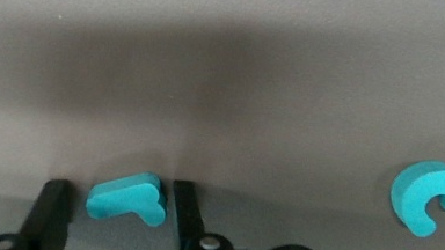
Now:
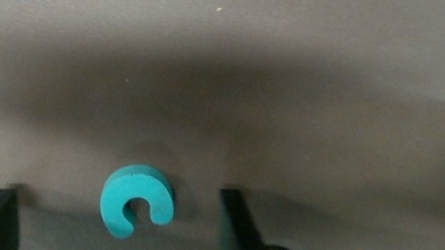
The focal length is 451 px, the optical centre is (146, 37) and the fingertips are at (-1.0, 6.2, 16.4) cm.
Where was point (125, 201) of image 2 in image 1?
[429, 199]
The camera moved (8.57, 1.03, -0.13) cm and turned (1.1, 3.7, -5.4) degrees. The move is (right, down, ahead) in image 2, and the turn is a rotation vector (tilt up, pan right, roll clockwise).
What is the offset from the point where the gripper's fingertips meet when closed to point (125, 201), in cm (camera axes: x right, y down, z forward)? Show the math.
In image 1: (429, 199)
Lens distortion: small
Without the rotation = (429, 199) rotated by (-1.1, -3.7, 5.4) degrees = (376, 227)
Disparity in x = 376 - 125 = 251 px
Pixels from centre = 376 - 146 = 230 px
Depth = (focal length × move right - pixels from centre × move ahead) / disparity = (451 × 8.57 - 230 × (-0.13)) / 251 = (3865.07 - (-29.9)) / 251 = 3894.97 / 251 = 15.5 cm
Right of the camera = (x - centre x) × depth / focal length = (125 - 146) × 15.5 / 451 = -0.7 cm
Down from the camera = (y - centre y) × depth / focal length = (201 - 37) × 15.5 / 451 = 5.6 cm
From the fingertips = (right, down, depth) - fingertips = (-0.7, 5.6, 15.5) - (-1.0, 6.2, 16.4) = (0.3, -0.6, -0.9) cm
Between the fingers? yes
